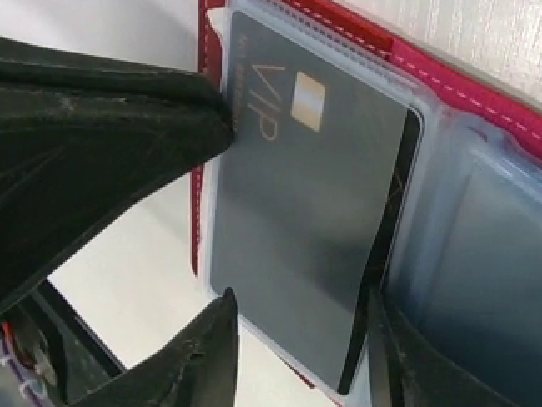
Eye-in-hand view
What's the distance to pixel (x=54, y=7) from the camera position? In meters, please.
0.233 meters
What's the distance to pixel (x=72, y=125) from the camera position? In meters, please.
0.140 meters
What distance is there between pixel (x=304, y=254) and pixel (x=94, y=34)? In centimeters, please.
11.1 centimeters
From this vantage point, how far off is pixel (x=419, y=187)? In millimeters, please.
119 millimeters
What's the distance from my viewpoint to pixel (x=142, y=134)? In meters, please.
0.148 meters
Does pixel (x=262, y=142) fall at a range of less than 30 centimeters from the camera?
yep
